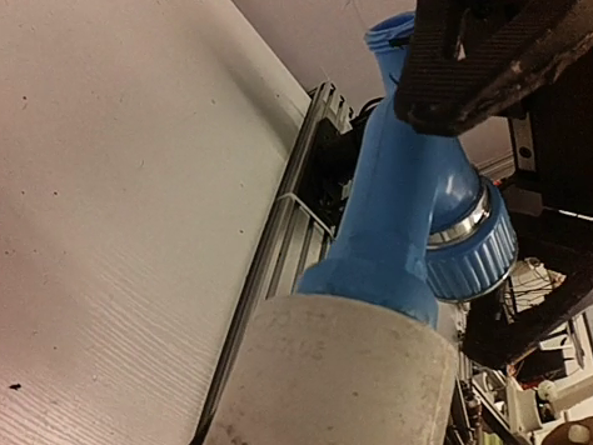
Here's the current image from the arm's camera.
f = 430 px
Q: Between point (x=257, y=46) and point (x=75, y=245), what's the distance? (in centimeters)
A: 44.8 centimeters or so.
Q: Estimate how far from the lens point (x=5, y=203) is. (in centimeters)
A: 24.7 centimeters, roughly.
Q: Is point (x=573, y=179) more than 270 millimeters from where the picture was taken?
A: No
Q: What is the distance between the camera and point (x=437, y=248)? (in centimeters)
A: Maybe 11.7 centimeters.
